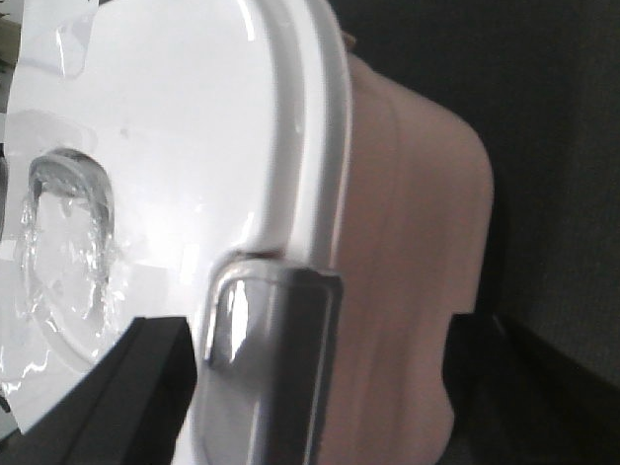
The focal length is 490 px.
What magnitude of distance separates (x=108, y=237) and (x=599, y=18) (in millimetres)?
212

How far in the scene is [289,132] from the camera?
0.375 ft

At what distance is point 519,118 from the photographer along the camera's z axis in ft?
0.73

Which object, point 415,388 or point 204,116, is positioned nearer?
point 204,116

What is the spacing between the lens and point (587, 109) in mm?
202

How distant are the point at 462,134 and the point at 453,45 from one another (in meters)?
0.07

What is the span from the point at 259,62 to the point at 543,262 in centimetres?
15.9

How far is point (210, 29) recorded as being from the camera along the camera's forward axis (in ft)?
0.40

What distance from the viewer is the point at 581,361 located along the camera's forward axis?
20.0cm

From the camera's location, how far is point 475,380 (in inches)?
3.63

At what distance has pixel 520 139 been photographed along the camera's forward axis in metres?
0.22

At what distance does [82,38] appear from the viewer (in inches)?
6.72

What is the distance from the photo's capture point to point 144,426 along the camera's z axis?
75 millimetres

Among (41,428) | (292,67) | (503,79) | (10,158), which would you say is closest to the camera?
(41,428)

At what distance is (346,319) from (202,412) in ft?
0.15

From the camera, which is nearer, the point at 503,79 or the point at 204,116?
the point at 204,116

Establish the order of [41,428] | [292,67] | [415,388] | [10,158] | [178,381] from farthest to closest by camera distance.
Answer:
1. [10,158]
2. [415,388]
3. [292,67]
4. [178,381]
5. [41,428]

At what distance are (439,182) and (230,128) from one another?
8.9 cm

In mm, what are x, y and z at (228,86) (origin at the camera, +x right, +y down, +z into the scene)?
(-20, -36, 119)

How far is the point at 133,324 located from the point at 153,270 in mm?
42

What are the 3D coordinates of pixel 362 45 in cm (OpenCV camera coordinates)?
(3.2, -11.2, 29.0)

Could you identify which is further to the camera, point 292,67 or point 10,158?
point 10,158

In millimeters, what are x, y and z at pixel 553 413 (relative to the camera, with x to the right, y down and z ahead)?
(37, 28, 77)
